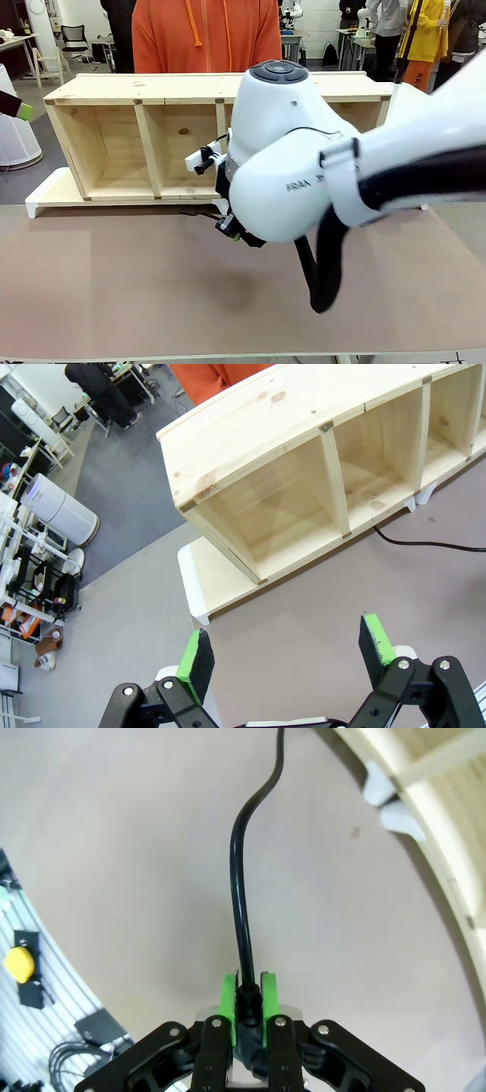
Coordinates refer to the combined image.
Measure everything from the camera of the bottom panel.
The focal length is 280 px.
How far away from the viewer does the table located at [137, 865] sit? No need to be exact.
It's roughly 0.27 metres from the lens.
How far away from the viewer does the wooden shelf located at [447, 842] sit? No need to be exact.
It's roughly 0.23 metres from the lens.
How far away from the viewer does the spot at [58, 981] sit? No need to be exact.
It's roughly 0.41 metres from the lens.
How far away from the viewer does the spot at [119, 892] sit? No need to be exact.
It's roughly 0.27 metres from the lens.
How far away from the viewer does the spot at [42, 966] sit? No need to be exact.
It's roughly 0.40 metres from the lens.
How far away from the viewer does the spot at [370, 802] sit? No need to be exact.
It's roughly 0.29 metres from the lens.
